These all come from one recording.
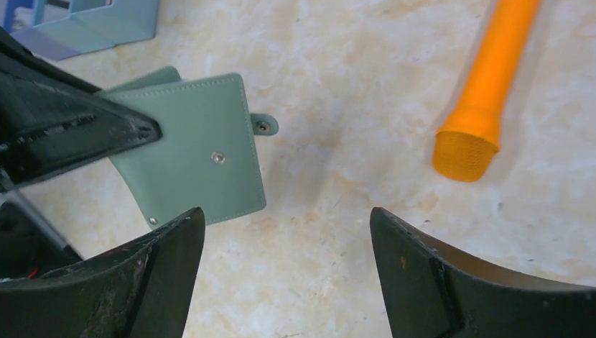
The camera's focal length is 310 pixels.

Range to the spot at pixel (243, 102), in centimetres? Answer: 19.7 centimetres
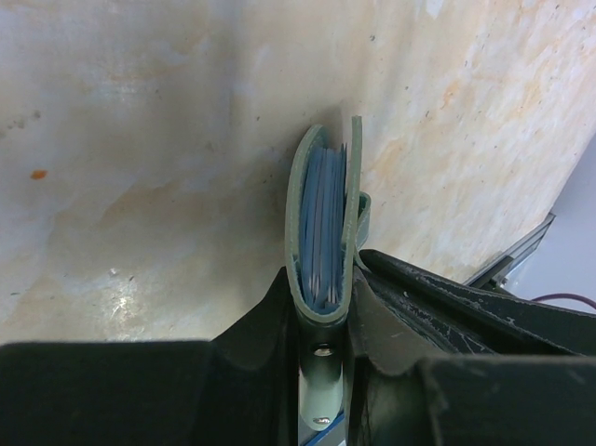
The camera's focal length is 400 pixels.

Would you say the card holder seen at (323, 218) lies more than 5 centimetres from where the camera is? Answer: yep
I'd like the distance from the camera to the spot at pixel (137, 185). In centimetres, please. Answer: 10.4 centimetres
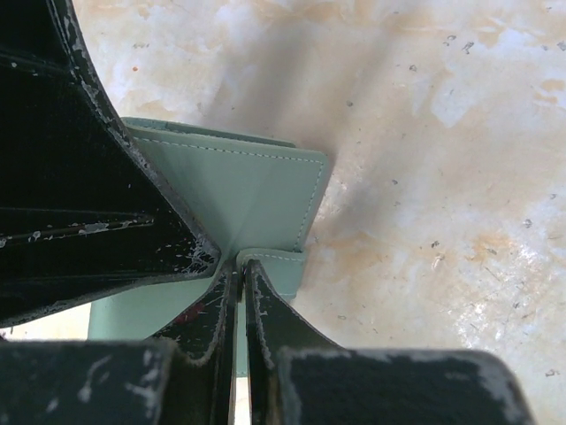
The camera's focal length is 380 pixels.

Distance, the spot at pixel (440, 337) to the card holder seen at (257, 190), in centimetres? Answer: 9.3 centimetres
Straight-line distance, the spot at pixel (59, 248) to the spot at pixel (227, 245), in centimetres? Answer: 6.0 centimetres
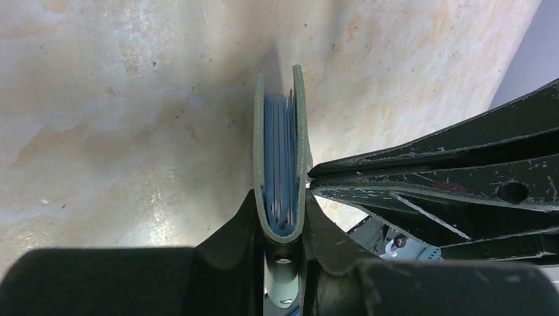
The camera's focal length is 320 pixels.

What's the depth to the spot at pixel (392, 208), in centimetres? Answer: 16.4 centimetres
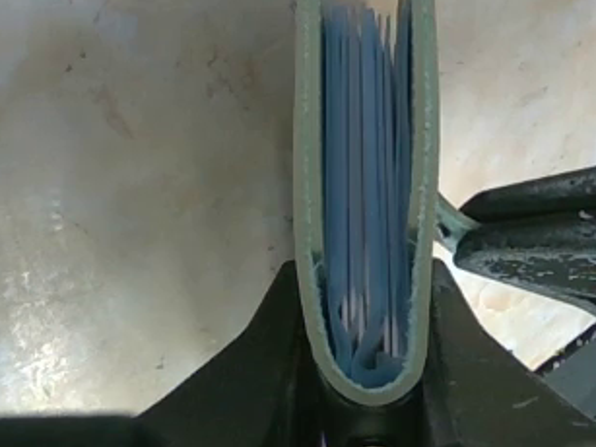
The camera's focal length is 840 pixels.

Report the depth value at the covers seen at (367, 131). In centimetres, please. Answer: 11.1 centimetres
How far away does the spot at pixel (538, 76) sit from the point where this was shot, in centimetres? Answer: 22.4 centimetres
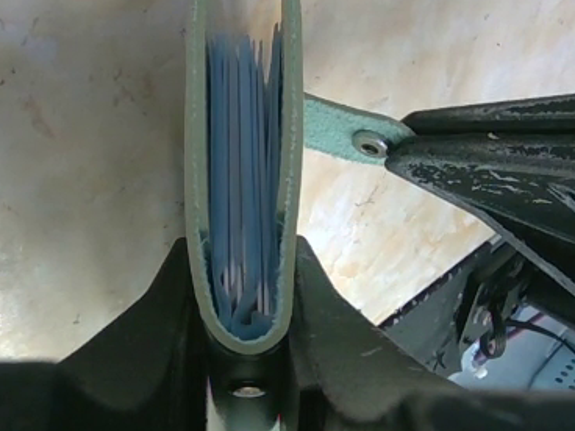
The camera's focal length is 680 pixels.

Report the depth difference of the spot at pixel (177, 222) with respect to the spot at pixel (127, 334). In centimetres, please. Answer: 9.2 centimetres
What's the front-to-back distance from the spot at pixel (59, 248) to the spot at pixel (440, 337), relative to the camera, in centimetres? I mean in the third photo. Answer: 5.9 centimetres
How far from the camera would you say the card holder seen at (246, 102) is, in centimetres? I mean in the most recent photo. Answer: 11.5 centimetres
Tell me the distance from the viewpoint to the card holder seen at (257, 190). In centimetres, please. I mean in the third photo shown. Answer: 13.8 centimetres
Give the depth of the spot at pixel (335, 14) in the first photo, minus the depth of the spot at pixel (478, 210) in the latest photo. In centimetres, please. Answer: 18.0 centimetres
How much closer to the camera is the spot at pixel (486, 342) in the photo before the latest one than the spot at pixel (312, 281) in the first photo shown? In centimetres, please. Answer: 20.4 centimetres
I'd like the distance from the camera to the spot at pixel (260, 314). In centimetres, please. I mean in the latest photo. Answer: 9.9 centimetres
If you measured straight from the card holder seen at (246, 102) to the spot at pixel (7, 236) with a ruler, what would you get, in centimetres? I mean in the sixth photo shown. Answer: 6.2 centimetres
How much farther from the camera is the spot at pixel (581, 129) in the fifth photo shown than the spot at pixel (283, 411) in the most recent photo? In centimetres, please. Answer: 14.4 centimetres
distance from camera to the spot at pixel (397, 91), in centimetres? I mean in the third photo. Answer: 15.2 centimetres
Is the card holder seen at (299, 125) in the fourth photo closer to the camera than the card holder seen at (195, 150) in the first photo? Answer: yep
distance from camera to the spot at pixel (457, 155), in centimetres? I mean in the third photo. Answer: 14.8 centimetres
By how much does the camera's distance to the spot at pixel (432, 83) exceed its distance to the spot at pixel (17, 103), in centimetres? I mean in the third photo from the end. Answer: 22.4 centimetres
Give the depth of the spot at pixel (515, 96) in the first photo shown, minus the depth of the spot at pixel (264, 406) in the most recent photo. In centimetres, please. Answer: 16.3 centimetres
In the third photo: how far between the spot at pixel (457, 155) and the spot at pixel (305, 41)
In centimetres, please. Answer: 7.6 centimetres
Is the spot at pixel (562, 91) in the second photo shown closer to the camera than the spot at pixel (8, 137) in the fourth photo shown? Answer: nope
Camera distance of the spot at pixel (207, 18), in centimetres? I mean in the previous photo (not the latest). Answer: 14.0 centimetres
